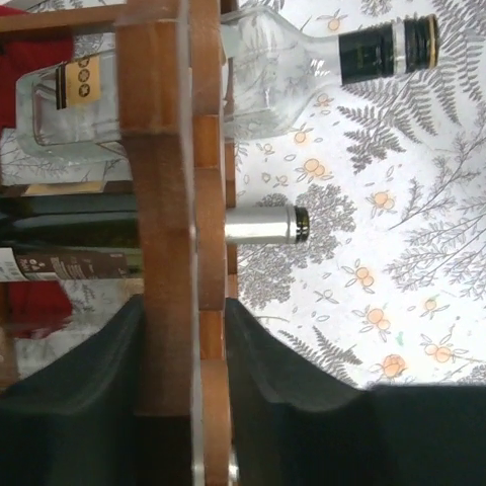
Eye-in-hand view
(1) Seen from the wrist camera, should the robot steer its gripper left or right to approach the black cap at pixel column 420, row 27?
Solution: right
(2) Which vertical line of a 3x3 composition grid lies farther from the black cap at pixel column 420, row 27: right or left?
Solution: left
